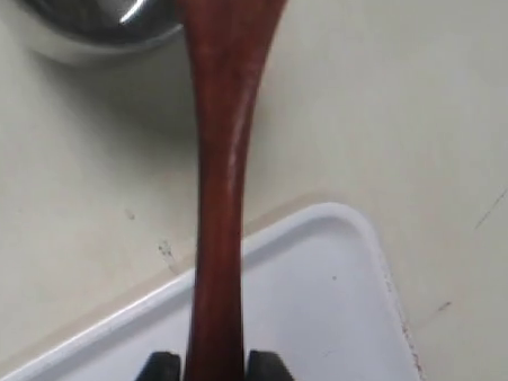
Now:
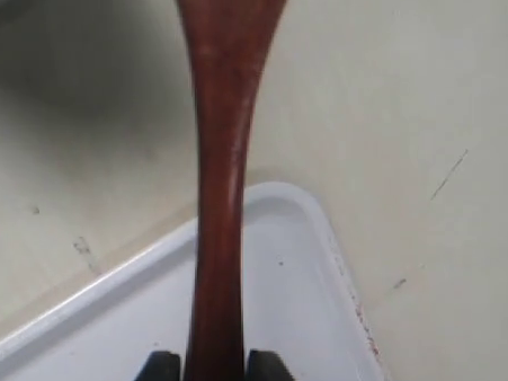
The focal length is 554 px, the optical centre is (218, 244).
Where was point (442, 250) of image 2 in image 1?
[485, 278]
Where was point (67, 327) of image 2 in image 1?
[147, 318]
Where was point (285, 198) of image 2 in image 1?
[341, 218]
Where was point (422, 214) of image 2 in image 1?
[467, 242]
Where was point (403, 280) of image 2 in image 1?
[448, 302]
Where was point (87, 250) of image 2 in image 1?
[169, 253]
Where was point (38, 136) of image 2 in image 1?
[139, 155]
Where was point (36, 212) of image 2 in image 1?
[132, 218]
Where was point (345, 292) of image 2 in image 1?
[392, 308]
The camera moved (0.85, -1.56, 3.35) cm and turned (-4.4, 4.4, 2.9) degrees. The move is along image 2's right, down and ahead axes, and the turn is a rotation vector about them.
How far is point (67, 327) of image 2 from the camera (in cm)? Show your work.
Same point in image 1: (147, 318)
Lens distortion: small
Corrected for the turn = (147, 318) rotated by (4.4, -4.4, -2.9) degrees = (107, 280)
Shift in y = 280 − 327 = -47 px
Pixels from centre = 280 − 244 = 36 px
Depth = (focal length × move down − pixels from centre × move ahead) ÷ shift = (554 × (-1.56) − 36 × 3.35) ÷ (-47) = (-864.24 − 120.6) ÷ (-47) = -984.84 ÷ (-47) = 21.0 cm
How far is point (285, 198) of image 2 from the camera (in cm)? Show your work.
Same point in image 1: (341, 218)
Lens distortion: small
Corrected for the turn = (341, 218) rotated by (4.4, -4.4, -2.9) degrees = (295, 171)
Shift in y = 171 − 198 = -27 px
Pixels from centre = 171 − 244 = -73 px
Depth = (focal length × move down − pixels from centre × move ahead) ÷ shift = (554 × (-1.56) − (-73) × 3.35) ÷ (-27) = (-864.24 − (-244.55)) ÷ (-27) = -619.69 ÷ (-27) = 23.0 cm
